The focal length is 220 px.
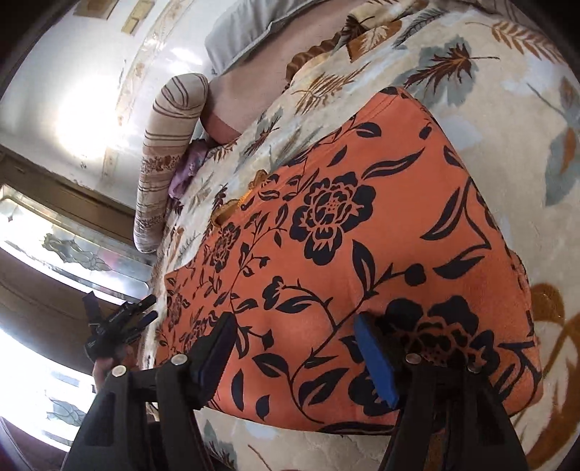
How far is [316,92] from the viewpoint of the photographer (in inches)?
12.48

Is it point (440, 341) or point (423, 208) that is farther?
point (423, 208)

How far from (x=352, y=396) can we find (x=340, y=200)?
0.419 feet

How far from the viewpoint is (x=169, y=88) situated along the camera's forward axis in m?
0.394

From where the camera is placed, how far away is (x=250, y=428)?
15.7 cm

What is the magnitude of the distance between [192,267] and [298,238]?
0.275 meters

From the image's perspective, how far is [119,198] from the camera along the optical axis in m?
1.013

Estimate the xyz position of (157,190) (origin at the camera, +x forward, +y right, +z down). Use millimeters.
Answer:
(614, -448, -210)

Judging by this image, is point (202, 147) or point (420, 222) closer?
point (420, 222)

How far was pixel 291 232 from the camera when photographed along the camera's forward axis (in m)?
0.186

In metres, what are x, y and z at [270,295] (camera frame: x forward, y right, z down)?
(0.169, -0.018, 0.032)

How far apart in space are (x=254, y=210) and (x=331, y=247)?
0.143 meters

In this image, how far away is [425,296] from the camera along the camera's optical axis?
0.295 ft

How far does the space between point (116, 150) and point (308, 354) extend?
1323 millimetres

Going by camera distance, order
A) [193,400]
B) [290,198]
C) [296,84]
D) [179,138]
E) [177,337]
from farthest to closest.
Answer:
[179,138] → [296,84] → [177,337] → [290,198] → [193,400]

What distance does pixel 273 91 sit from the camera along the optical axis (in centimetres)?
45.6

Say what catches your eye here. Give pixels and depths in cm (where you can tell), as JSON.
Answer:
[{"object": "leaf-print blanket", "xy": [508, 152]}, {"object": "orange garment", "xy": [362, 254], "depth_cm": 12.5}]

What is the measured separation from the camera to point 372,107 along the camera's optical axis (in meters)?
0.161
